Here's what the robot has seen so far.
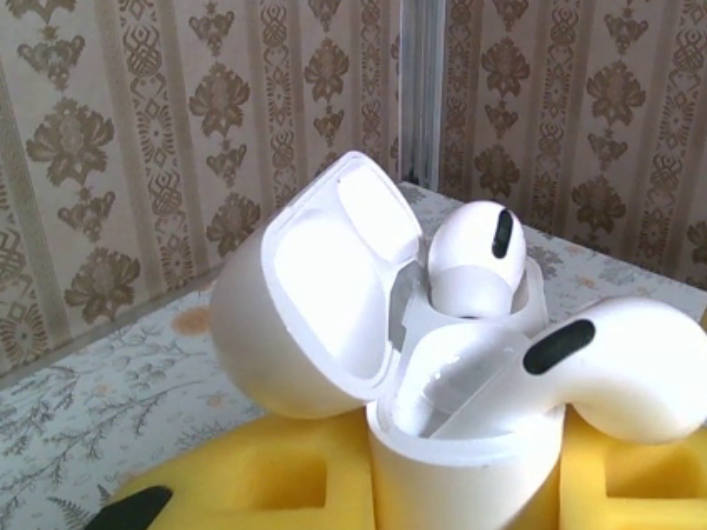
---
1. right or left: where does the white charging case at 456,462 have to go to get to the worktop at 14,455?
Left.
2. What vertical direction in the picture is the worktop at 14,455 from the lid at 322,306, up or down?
Down.
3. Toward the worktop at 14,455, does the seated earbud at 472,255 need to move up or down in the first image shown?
Down.
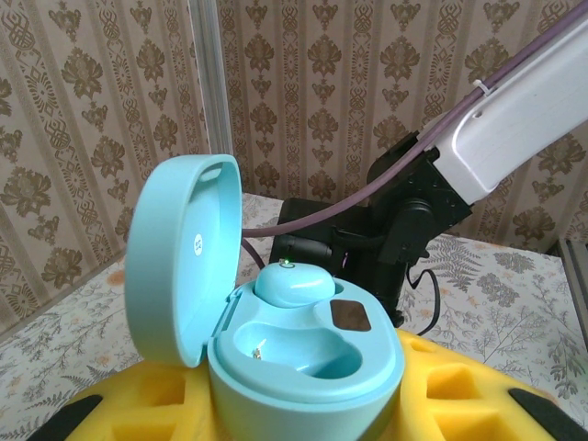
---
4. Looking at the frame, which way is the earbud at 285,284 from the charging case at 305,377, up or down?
Up.
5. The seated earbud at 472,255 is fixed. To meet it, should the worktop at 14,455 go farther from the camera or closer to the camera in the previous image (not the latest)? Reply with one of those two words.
Closer.
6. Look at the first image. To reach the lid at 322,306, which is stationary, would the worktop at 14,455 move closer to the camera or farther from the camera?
Closer.
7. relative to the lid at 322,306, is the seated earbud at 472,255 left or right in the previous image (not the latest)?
Right.
